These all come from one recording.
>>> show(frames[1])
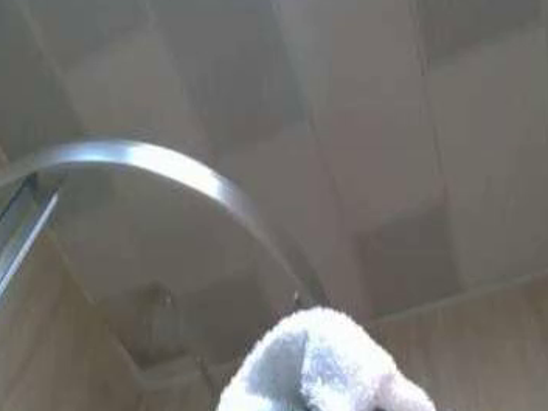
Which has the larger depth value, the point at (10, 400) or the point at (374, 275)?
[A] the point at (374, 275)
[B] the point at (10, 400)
[A] the point at (374, 275)
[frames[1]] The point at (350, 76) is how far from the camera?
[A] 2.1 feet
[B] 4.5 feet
[B] 4.5 feet
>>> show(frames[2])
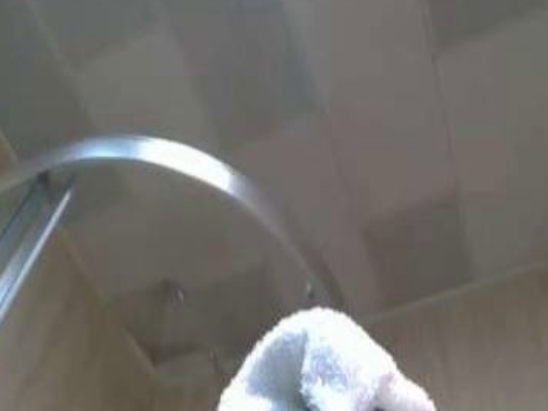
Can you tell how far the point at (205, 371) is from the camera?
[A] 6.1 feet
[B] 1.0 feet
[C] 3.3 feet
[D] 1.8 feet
[A] 6.1 feet
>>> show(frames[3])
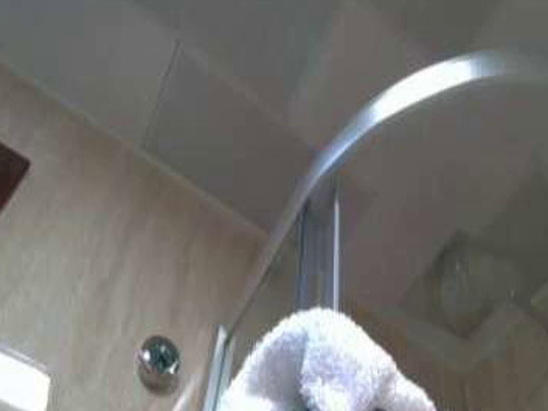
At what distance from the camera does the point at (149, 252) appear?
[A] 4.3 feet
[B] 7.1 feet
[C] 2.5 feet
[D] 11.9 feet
[A] 4.3 feet
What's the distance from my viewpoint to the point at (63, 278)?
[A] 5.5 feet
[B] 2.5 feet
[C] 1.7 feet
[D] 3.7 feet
[D] 3.7 feet
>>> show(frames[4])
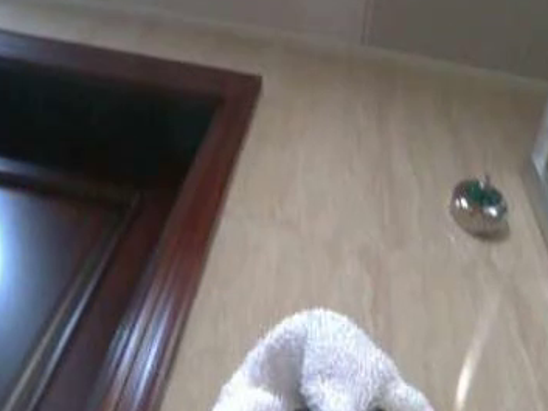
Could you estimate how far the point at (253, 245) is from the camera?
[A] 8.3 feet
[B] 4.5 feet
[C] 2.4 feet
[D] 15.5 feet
[C] 2.4 feet
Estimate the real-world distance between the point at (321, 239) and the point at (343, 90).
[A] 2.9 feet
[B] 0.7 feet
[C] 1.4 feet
[C] 1.4 feet
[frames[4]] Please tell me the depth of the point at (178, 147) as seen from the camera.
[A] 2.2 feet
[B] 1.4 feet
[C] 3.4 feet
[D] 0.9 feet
[C] 3.4 feet
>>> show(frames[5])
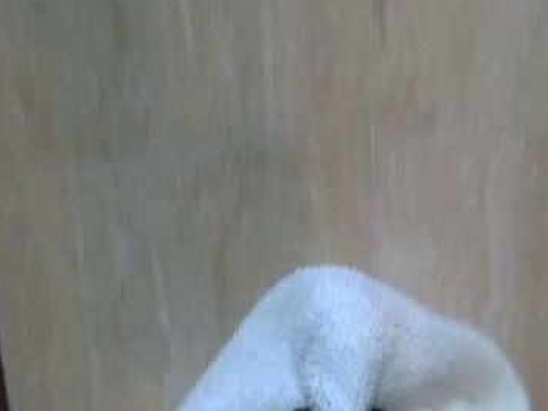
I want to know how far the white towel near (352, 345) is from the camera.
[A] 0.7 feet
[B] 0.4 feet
[A] 0.7 feet
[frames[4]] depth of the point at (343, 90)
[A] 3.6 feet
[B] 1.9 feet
[A] 3.6 feet
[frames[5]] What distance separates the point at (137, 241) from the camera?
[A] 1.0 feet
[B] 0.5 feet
[A] 1.0 feet
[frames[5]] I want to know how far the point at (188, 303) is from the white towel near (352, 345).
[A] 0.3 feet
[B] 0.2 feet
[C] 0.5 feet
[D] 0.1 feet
[C] 0.5 feet
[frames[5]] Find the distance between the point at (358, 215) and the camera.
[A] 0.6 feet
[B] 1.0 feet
[B] 1.0 feet
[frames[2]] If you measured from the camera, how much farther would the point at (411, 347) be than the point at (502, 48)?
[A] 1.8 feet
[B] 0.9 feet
[B] 0.9 feet
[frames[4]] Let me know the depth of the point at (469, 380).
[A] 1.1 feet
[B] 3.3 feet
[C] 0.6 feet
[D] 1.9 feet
[D] 1.9 feet
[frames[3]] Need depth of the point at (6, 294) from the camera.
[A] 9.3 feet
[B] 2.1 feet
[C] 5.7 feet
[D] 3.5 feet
[D] 3.5 feet
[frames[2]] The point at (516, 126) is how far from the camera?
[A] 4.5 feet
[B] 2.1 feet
[A] 4.5 feet
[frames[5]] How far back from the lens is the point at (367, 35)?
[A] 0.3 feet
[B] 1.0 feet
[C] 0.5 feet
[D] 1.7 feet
[B] 1.0 feet
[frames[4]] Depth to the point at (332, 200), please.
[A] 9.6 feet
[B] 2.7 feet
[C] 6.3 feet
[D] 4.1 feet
[B] 2.7 feet
